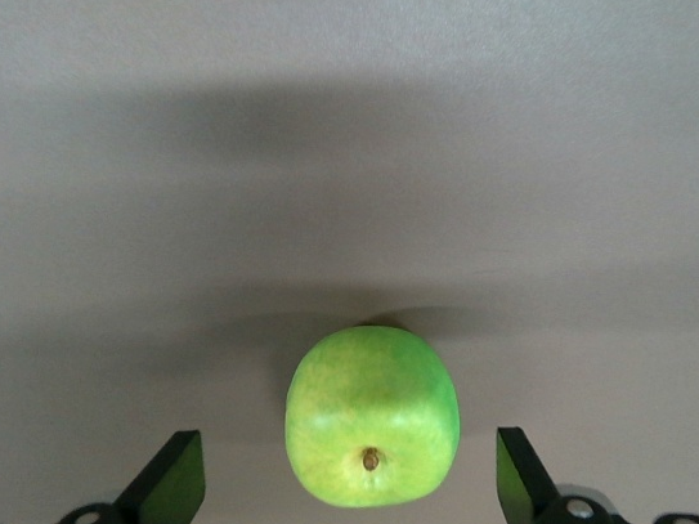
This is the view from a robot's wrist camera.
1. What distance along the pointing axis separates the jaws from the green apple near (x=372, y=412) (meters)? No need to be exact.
About 0.04 meters, forward only.
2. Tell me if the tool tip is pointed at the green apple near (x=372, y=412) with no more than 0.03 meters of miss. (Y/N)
Y
